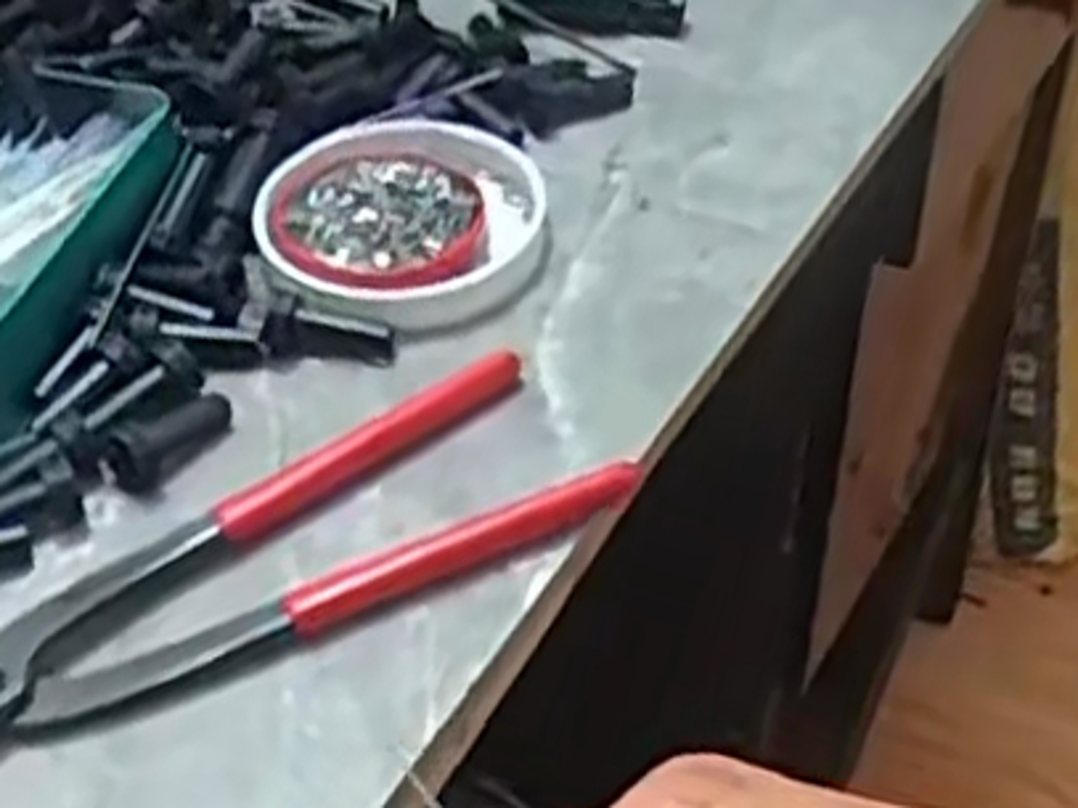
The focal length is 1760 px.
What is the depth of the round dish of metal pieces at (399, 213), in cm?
53.9
